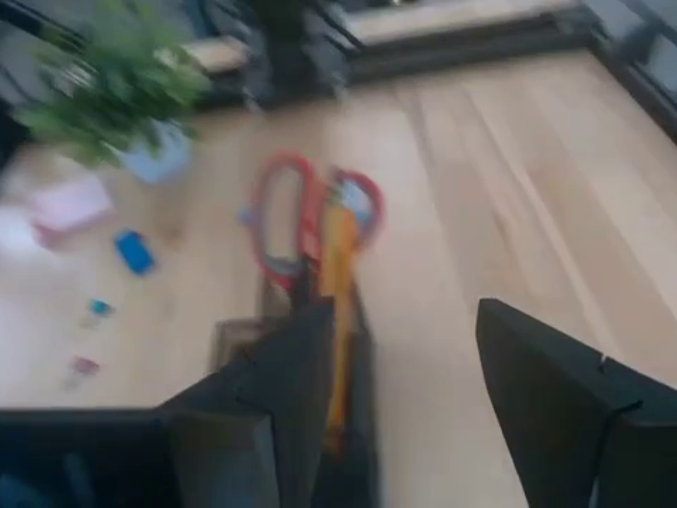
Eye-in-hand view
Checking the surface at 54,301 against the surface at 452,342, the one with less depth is the surface at 452,342.
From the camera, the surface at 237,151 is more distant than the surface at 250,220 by 7 centimetres.
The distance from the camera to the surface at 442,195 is 42 centimetres.
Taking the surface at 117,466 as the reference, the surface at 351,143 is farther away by 46 centimetres.
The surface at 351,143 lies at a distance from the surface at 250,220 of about 14 centimetres.
